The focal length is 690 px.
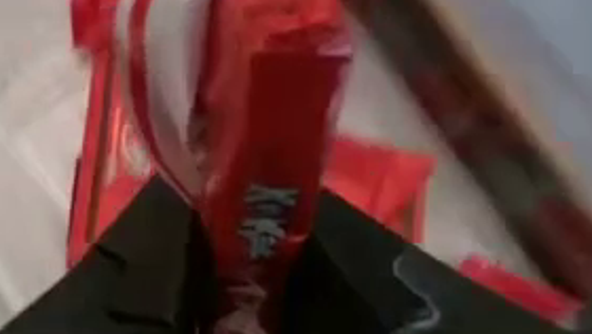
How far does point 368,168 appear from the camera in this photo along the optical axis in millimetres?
234

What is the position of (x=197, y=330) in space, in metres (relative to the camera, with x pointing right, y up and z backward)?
(-0.012, -0.020, -0.085)

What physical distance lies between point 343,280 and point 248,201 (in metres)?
0.013

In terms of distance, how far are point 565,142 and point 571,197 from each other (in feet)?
0.065

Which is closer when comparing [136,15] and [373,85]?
[136,15]

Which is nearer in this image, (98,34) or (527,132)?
(98,34)

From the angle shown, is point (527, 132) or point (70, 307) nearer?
point (70, 307)

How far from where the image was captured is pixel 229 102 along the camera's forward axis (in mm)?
70

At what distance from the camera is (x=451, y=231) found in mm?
258

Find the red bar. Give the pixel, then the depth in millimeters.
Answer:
(244, 256), 81 millimeters

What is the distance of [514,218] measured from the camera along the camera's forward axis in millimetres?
257

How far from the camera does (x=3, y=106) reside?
9.32 inches

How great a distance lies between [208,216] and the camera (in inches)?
3.08

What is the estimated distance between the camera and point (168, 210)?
85 millimetres

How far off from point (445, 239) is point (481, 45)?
0.229 feet

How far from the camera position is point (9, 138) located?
235mm

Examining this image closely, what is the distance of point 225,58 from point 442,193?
201mm

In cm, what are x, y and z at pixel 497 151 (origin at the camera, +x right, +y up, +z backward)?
(6.8, 0.6, -25.3)
